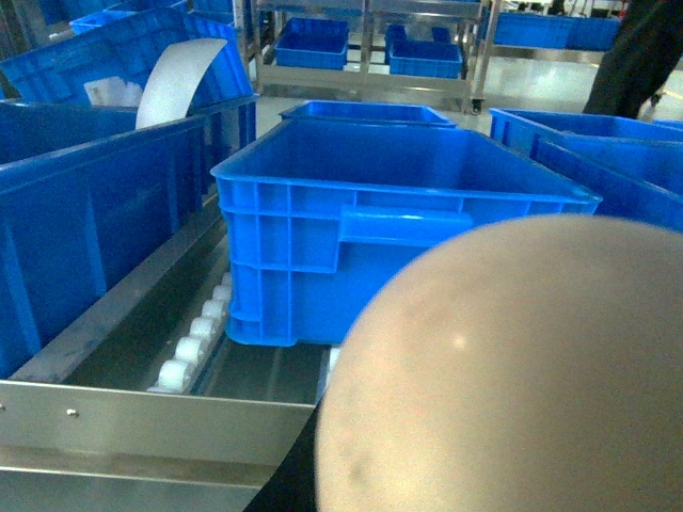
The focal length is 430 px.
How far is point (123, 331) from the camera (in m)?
0.408
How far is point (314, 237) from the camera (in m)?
0.354
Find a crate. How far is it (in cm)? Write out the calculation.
Pixel: (331, 203)
Endpoints: (228, 239), (596, 205)
Size in pixels = sqrt((596 - 228)^2 + (239 - 205)^2) = 370 px
True size ≈ 30.8 cm
Distance = focal length * true size / size in pixels = 430 * 30.8 / 370 = 35.8 cm
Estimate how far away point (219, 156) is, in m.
0.808
